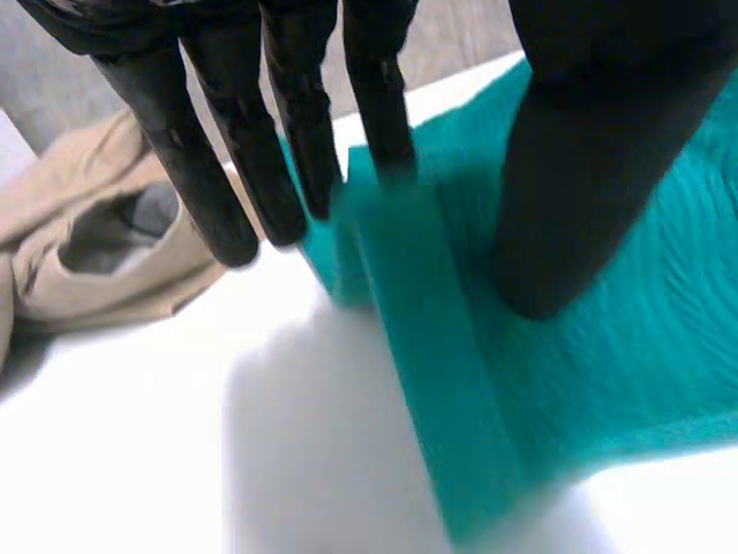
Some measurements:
### Please tell me the depth of the spot at pixel (50, 341) as seen from the camera. Answer in centimetres.
26.4

### What's the camera depth reading for the spot at pixel (47, 254) in centimetres?
22.6

### Could you figure out which of the spot at pixel (167, 462) and the spot at pixel (42, 365) is farther away?
spot at pixel (42, 365)

### need distance the spot at pixel (458, 97) to the spot at pixel (50, 341)
Answer in centimetres.
44.6

### Is the spot at pixel (201, 427) out past 41 cm from the camera? Write 1 for yes and 0 for no.
0

### What's the distance to the spot at pixel (7, 398) from the camera position in centimetres?
22.6

